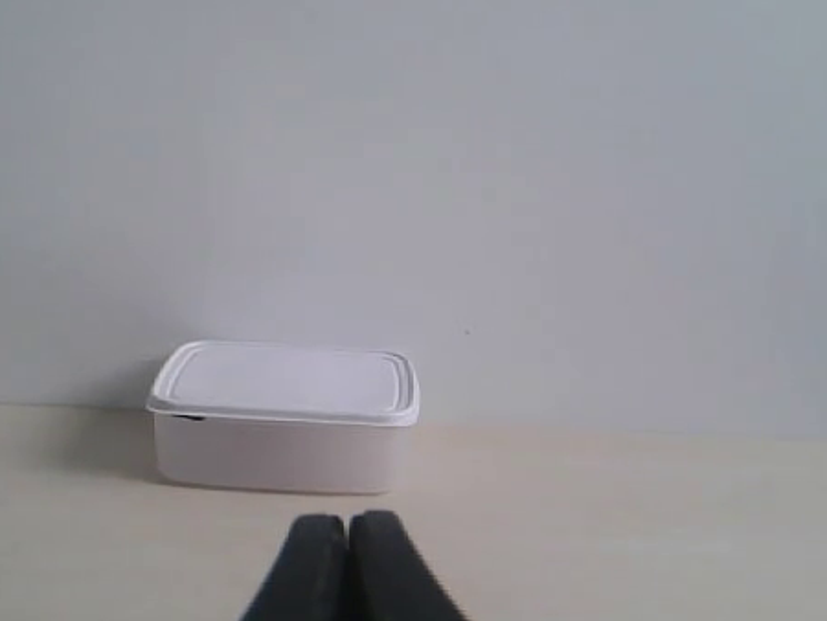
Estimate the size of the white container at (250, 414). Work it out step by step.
Physical span ~ 17.6 cm
Edges: (147, 408), (409, 426)
Span in pixels = sqrt((409 - 147)**2 + (426 - 408)**2) = 263 px
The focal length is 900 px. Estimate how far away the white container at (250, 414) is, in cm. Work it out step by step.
Depth = focal length * physical span / span in pixels = 900 * 17.6 / 263 = 60.2 cm
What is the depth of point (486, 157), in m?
0.672
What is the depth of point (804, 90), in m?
0.649
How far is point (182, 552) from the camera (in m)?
0.555
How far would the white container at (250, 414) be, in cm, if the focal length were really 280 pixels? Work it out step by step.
Depth = focal length * physical span / span in pixels = 280 * 17.6 / 263 = 18.7 cm
